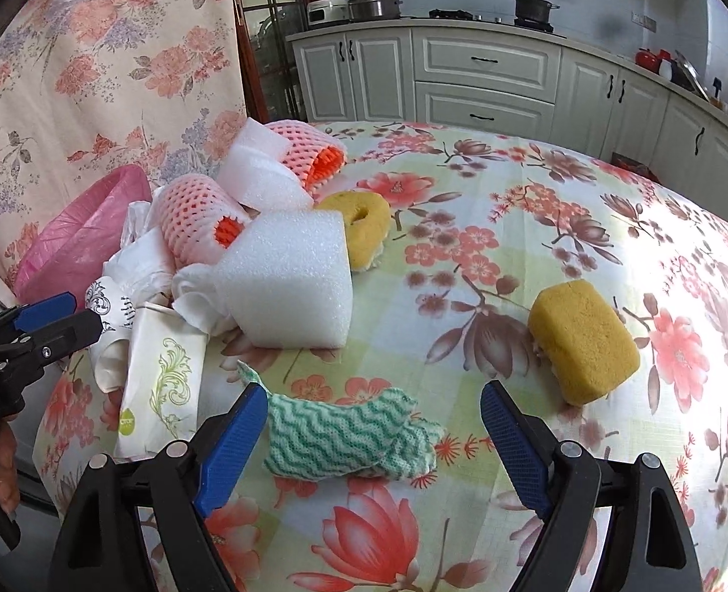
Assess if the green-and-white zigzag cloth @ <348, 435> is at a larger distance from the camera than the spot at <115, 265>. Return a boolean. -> False
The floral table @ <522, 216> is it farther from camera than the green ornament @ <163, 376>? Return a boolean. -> True
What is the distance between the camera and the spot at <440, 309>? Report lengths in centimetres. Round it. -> 19 centimetres.
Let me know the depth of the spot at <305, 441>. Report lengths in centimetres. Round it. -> It's 12 centimetres away.
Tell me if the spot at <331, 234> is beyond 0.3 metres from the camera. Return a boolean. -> False
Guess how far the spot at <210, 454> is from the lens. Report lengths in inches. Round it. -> Estimated at 3 inches.
